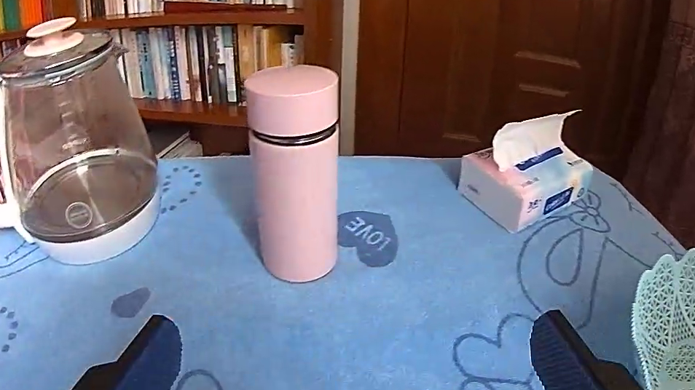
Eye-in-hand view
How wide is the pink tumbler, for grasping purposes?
59 mm

